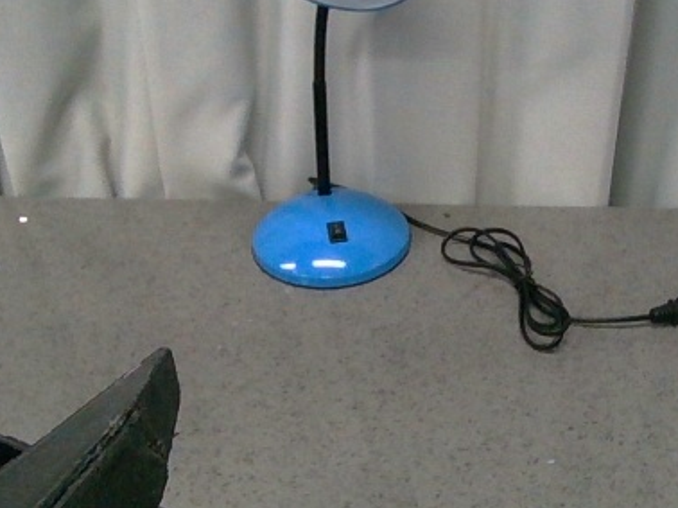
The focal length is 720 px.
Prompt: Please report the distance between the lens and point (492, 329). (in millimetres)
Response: 529 mm

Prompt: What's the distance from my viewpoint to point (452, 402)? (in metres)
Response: 0.471 m

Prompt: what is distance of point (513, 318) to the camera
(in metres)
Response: 0.537 m

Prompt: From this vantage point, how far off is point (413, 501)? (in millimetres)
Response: 412 mm

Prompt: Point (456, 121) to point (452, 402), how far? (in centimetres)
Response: 27.9 cm

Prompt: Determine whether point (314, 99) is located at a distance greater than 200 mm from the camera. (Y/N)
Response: Y

